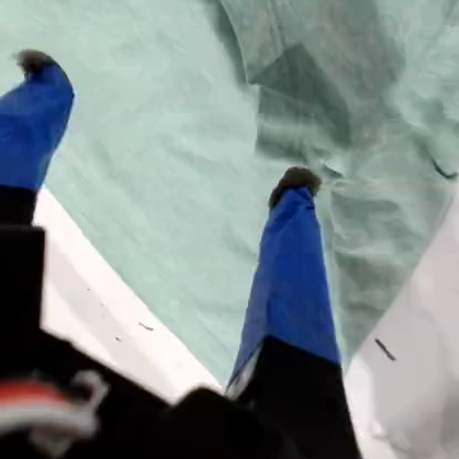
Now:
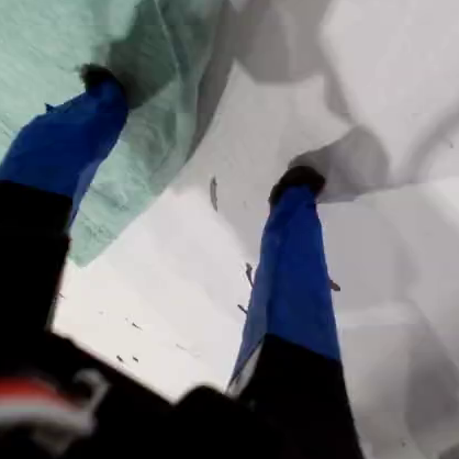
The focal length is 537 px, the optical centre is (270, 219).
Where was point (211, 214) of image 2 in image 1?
hidden
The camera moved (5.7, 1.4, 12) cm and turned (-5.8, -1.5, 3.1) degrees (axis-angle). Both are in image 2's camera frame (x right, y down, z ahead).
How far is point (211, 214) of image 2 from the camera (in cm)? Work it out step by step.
Same point in image 1: hidden, so can't triangulate
Depth ≈ 17.8 cm
